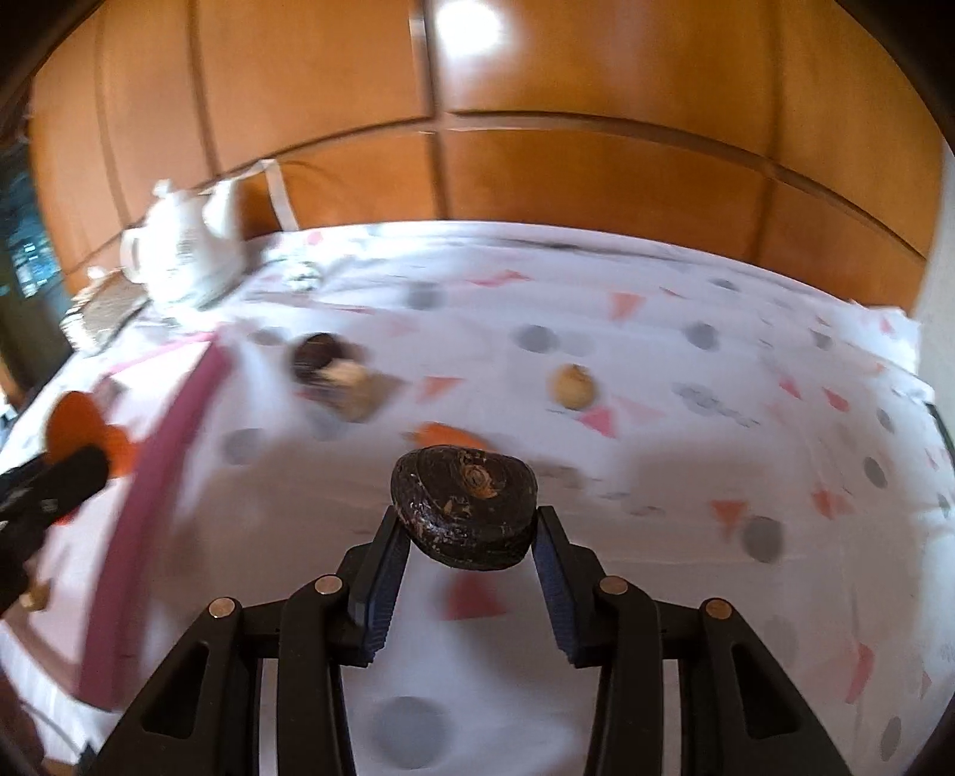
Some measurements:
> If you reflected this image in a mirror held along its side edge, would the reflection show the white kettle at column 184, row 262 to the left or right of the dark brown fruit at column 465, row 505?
right
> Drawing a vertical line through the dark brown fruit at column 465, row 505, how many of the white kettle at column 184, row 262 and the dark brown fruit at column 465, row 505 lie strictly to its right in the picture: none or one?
none
